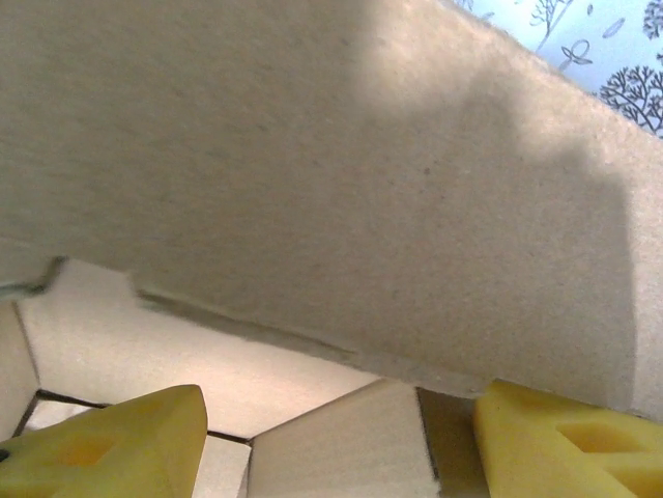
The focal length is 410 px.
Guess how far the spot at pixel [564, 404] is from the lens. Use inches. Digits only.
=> 3.0
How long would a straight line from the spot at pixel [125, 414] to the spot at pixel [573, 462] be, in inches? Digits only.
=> 3.0
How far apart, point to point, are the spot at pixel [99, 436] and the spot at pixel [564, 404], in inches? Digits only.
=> 3.3
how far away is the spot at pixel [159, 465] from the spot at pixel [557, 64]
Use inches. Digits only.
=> 6.8
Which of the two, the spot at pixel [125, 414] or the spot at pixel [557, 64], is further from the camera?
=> spot at pixel [557, 64]
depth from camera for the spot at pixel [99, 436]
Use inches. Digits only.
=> 2.8
